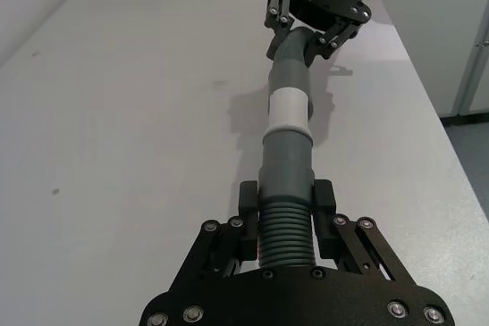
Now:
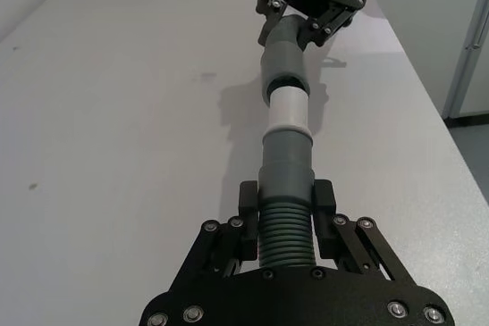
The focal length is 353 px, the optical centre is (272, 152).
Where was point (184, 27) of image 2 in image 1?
[195, 32]
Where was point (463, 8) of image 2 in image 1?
[474, 5]
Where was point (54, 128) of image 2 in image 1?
[72, 134]
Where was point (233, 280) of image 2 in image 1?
on the gripper
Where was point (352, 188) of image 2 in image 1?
[355, 196]
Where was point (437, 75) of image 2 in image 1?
[447, 73]
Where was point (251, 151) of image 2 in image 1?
[259, 159]
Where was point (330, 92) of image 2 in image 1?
[336, 101]
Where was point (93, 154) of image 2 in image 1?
[110, 161]
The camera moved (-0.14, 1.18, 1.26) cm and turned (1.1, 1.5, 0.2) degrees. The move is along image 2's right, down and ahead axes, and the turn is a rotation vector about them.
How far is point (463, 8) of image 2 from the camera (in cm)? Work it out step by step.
Same point in image 1: (474, 5)
Lens distortion: small
Corrected for the turn = (474, 5) rotated by (-1.1, -1.5, -0.2) degrees = (460, 14)
Disparity in y = 14 − 8 = 6 px, too small to triangulate
Depth by eye ≈ 95.7 cm
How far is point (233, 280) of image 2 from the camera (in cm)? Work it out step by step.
Same point in image 1: it moves with the camera, so can't triangulate
Depth by eye ≈ 11.1 cm
